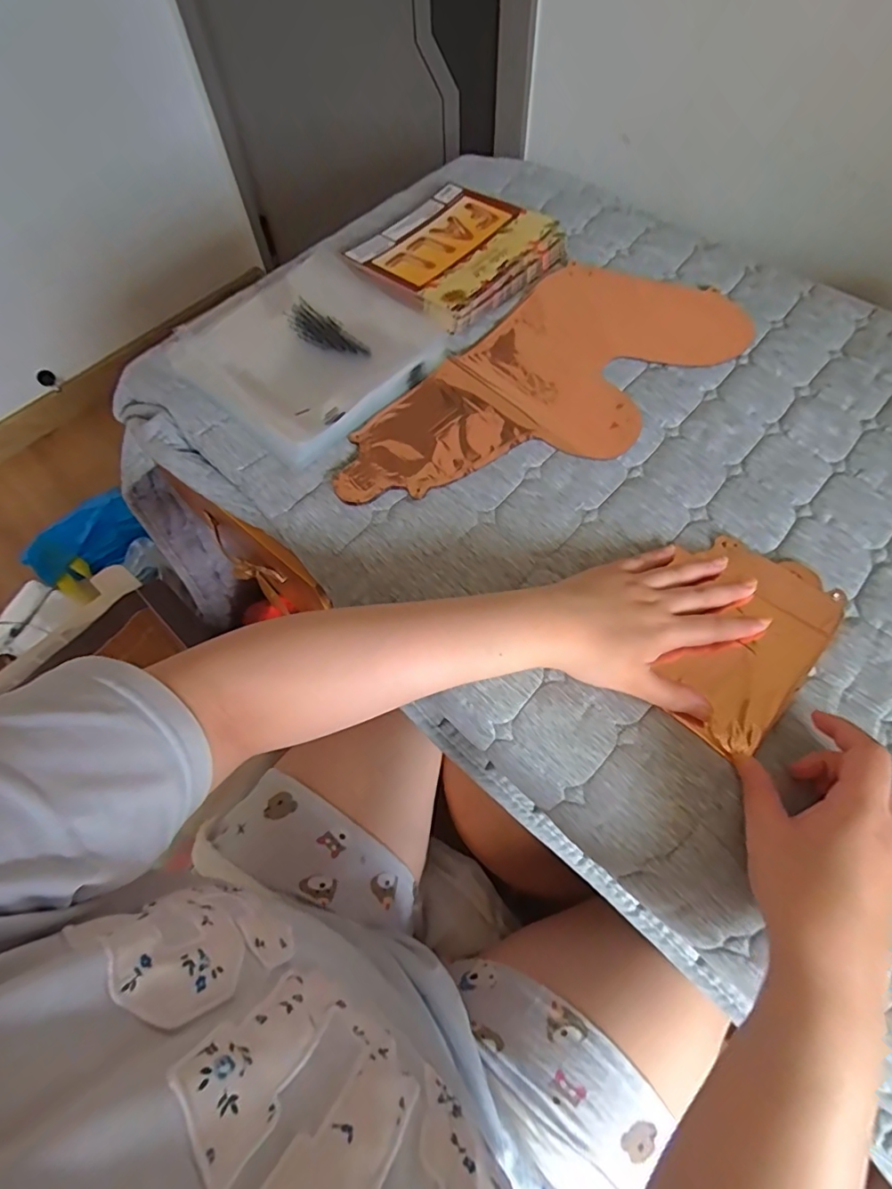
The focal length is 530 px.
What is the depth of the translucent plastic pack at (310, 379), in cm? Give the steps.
Edges: (168, 355), (446, 336)
True size ≈ 29.2 cm
Size in pixels = √((446 − 168)² + (355 − 336)²) = 279 px
Distance from the camera = focal length × true size ÷ size in pixels = 530 × 29.2 ÷ 279 = 55.5 cm
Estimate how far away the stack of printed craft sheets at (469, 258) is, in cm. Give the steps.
Edges: (345, 253), (565, 256)
True size ≈ 25.5 cm
Size in pixels = √((565 − 345)² + (256 − 253)²) = 220 px
Distance from the camera = focal length × true size ÷ size in pixels = 530 × 25.5 ÷ 220 = 61.4 cm
